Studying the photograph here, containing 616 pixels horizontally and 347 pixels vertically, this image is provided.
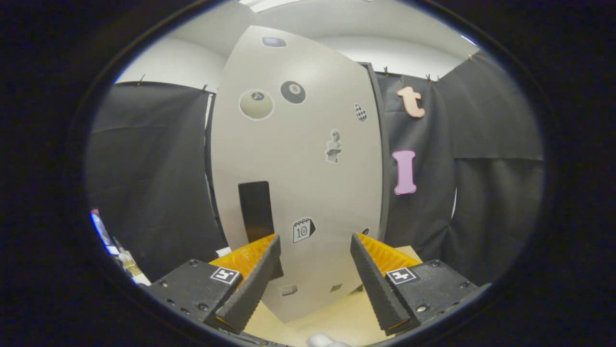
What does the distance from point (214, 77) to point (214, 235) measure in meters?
1.629

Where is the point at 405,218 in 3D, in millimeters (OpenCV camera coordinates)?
(605, 321, 834)

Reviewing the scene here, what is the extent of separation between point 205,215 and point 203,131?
692mm

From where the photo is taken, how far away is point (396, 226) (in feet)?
2.794

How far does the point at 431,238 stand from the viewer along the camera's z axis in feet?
2.528

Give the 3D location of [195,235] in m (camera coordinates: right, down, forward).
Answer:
(-0.799, 0.477, 0.739)

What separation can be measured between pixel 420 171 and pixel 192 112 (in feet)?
5.298

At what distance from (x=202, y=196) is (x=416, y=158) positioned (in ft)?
4.706

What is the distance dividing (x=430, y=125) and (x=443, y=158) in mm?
269

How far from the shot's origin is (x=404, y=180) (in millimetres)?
829

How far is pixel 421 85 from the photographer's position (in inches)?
28.33

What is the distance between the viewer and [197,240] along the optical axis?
741 mm

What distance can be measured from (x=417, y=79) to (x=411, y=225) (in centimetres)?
121.3

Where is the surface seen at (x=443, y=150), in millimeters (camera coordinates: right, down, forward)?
(873, -188, 738)

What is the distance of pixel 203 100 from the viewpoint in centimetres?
83.0

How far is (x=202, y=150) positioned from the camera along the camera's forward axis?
883 millimetres

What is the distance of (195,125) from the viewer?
0.810 metres

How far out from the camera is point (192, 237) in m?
0.717
